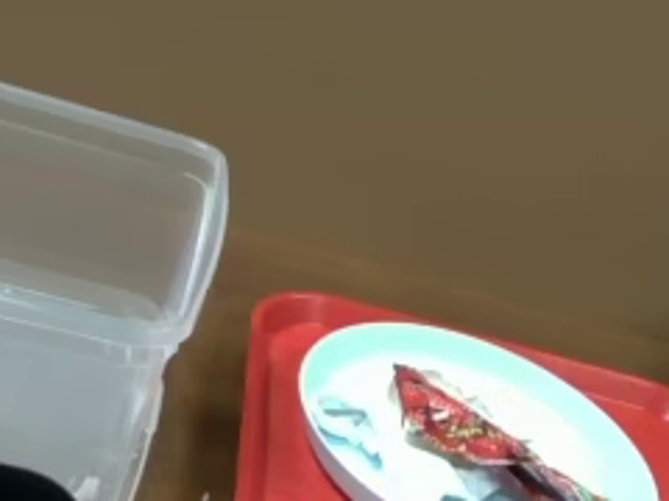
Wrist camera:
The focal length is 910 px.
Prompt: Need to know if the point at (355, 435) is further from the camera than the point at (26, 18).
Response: no

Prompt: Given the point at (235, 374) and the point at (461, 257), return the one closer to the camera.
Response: point at (235, 374)

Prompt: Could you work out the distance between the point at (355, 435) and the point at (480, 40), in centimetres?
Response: 28.1

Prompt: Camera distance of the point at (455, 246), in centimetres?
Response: 63.6

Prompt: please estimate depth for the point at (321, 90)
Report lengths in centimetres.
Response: 58.7

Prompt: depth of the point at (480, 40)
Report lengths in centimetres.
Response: 57.9

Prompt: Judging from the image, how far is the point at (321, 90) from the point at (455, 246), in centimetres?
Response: 14.3

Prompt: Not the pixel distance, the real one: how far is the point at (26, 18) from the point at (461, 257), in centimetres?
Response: 31.9

